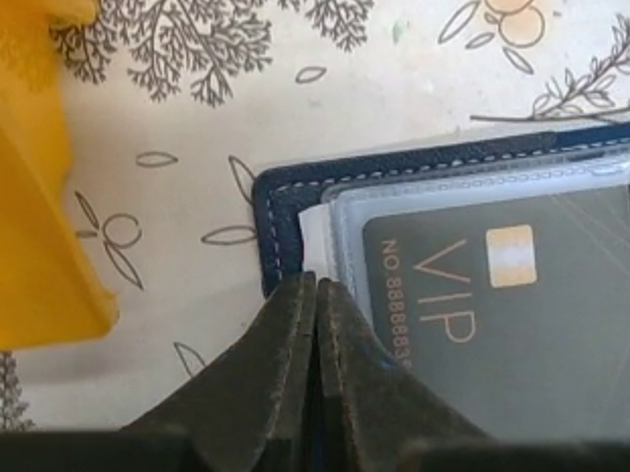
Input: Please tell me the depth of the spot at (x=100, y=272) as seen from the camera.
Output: 6in.
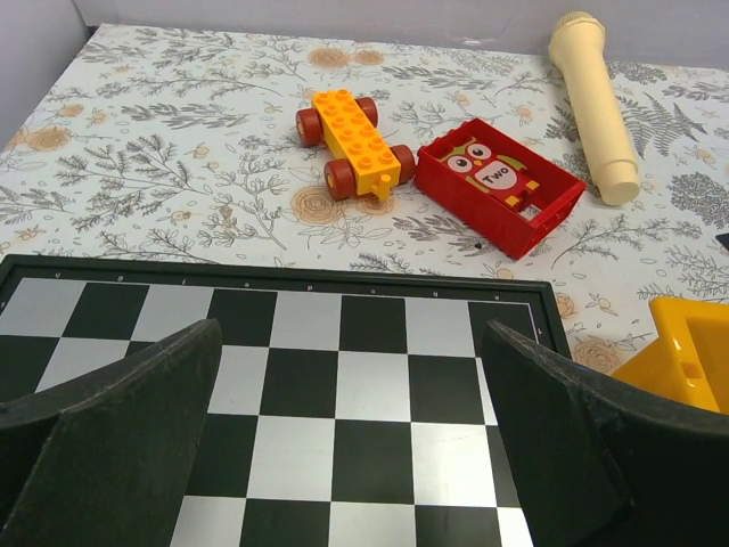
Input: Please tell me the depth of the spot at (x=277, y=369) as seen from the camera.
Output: 9in.
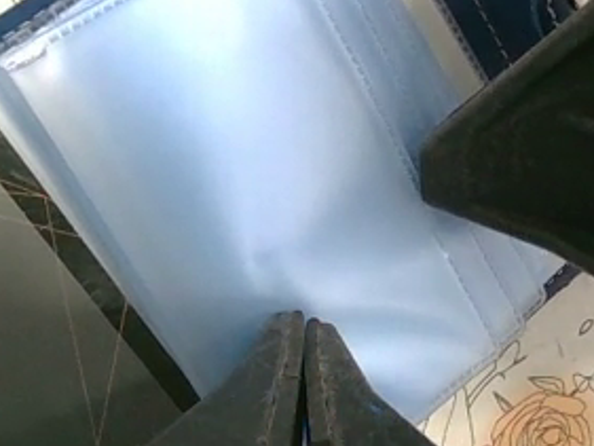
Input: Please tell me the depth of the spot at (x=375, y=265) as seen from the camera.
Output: 6in.
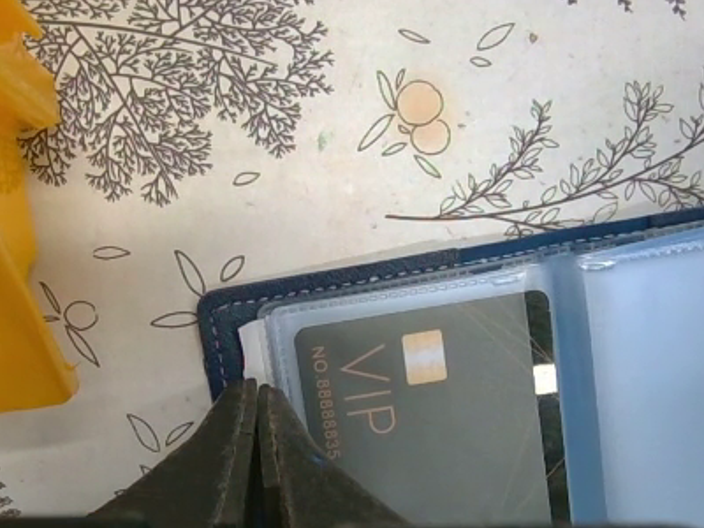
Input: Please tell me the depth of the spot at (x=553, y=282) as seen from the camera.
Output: 6in.
